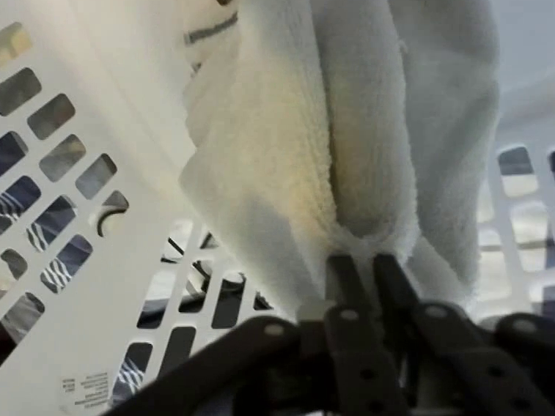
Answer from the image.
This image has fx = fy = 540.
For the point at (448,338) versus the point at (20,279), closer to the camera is the point at (448,338).
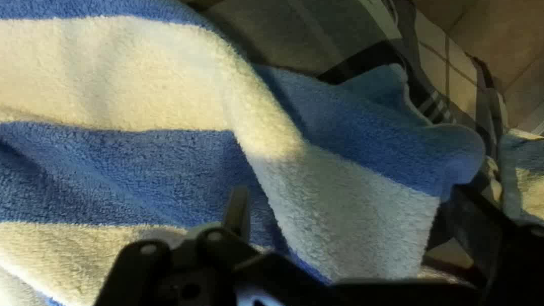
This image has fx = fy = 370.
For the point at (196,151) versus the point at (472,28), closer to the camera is the point at (196,151).
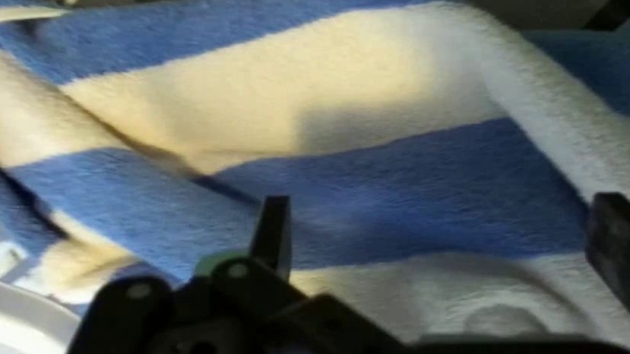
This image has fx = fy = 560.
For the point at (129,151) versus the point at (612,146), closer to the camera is the point at (612,146).
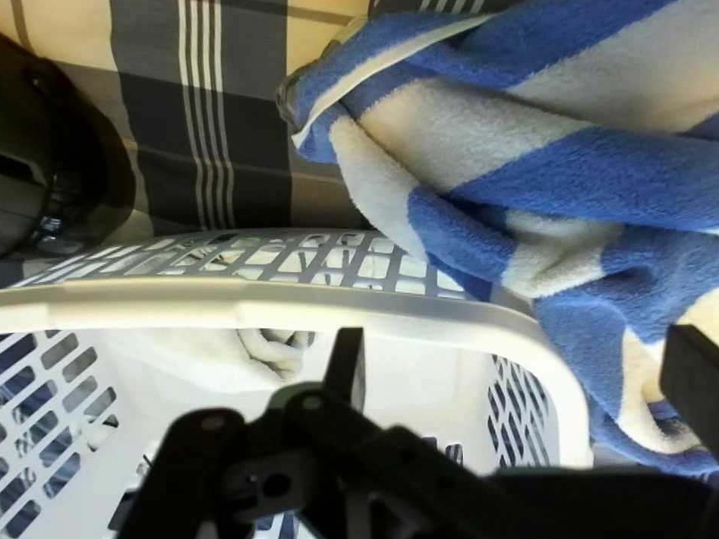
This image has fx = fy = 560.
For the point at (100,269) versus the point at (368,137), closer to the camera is the point at (368,137).
